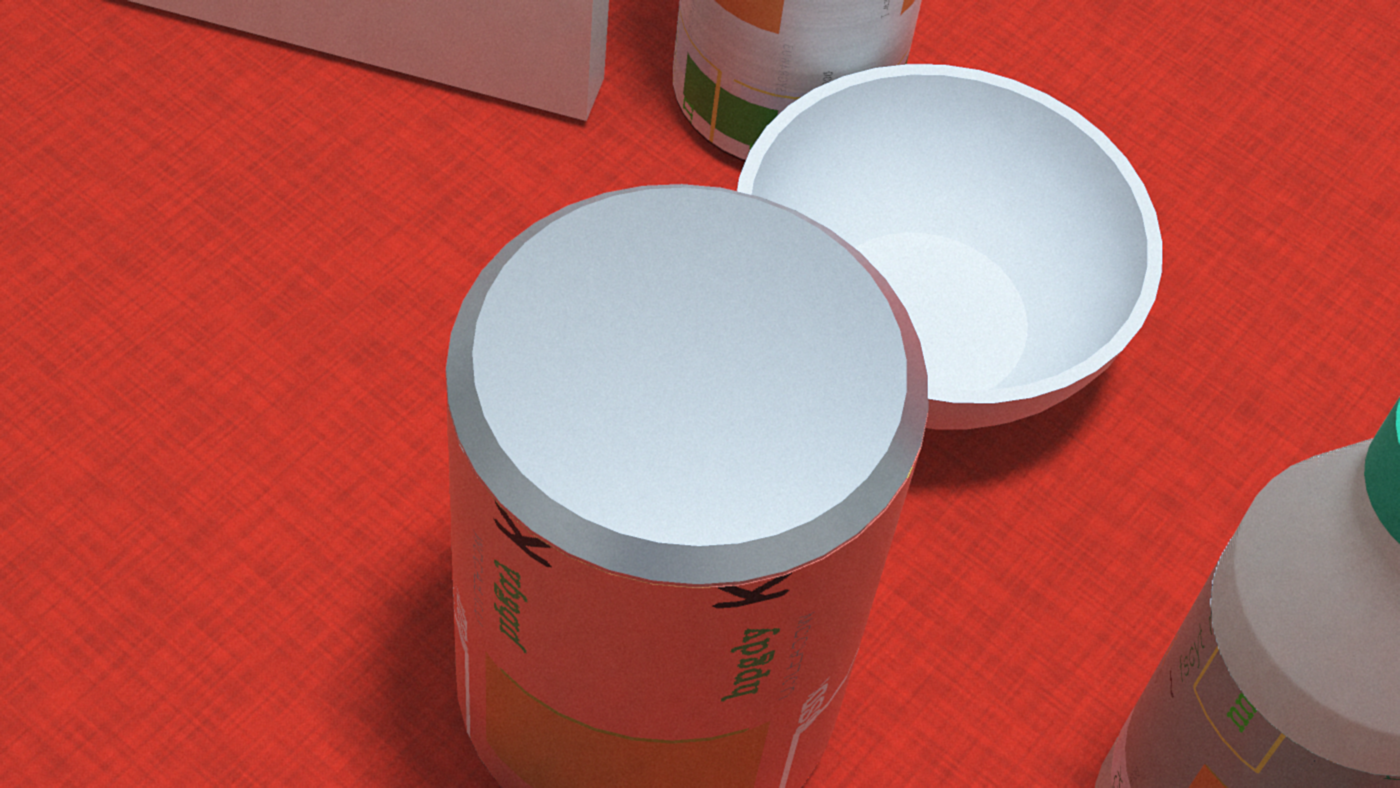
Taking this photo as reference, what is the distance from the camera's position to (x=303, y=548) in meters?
0.42

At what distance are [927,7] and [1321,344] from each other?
0.418 feet

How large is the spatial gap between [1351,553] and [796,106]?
0.599 ft

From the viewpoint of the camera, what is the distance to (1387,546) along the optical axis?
0.30 metres

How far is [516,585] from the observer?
32.3cm

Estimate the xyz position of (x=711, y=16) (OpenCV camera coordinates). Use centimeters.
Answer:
(0.2, -8.1, 45.4)

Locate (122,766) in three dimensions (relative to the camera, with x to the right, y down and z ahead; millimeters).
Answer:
(-107, 69, 393)

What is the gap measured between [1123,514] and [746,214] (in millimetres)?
143

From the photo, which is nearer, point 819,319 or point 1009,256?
point 819,319

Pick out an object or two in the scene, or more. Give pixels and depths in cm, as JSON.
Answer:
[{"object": "bowl", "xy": [975, 226], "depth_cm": 47.3}]

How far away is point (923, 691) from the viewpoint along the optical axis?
1.360 feet

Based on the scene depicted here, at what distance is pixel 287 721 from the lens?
40.0 centimetres

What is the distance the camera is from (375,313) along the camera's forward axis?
45.5cm

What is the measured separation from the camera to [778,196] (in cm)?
45.4

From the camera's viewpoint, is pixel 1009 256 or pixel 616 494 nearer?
pixel 616 494

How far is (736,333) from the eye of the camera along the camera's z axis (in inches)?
12.73

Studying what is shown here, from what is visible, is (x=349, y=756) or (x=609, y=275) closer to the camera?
(x=609, y=275)

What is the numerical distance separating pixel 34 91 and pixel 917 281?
8.07 inches
